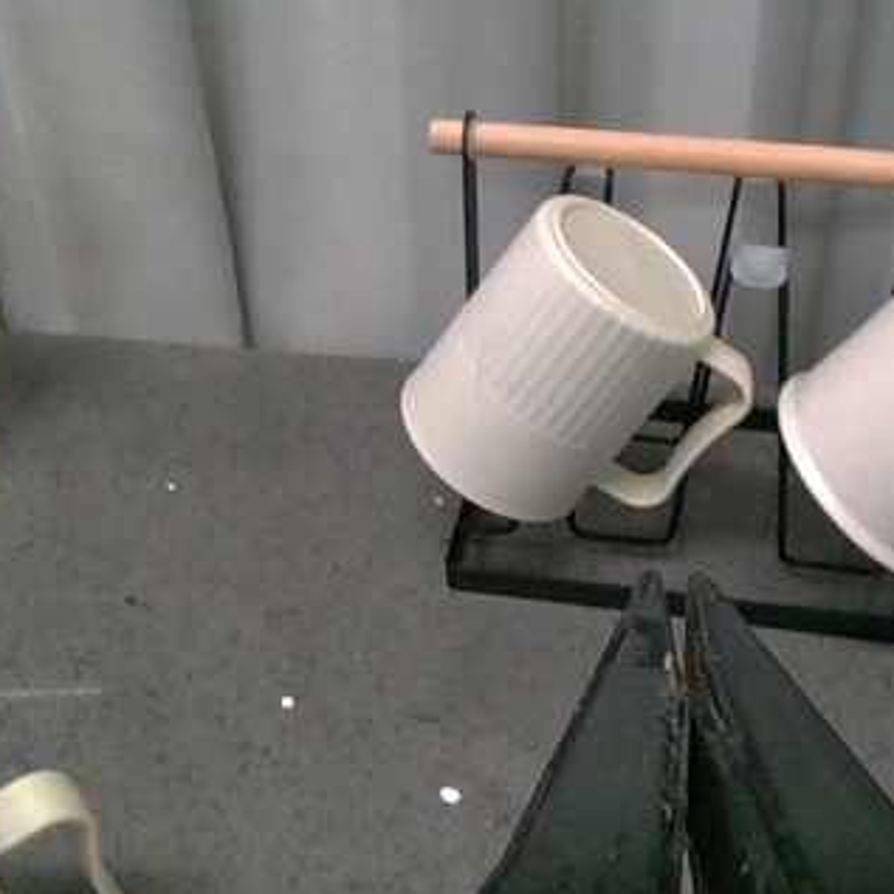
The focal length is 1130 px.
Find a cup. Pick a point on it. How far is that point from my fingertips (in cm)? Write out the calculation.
Where the fingertips would meet: pixel (642, 601), depth ≈ 10.0 cm
Cup: pixel (556, 362), depth ≈ 38.0 cm
Forward = object depth - fingertip depth = 38.0 - 10.0 = 28.0 cm
Right of the fingertips ≈ -0.7 cm
Down from the fingertips ≈ -1.8 cm
Total distance = √(forward² + right² + down²) = √(28.0² + (-0.7)² + (-1.8)²) = 28.1 cm
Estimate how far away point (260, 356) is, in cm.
61.4
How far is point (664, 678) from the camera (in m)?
0.083
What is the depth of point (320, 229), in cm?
57.2
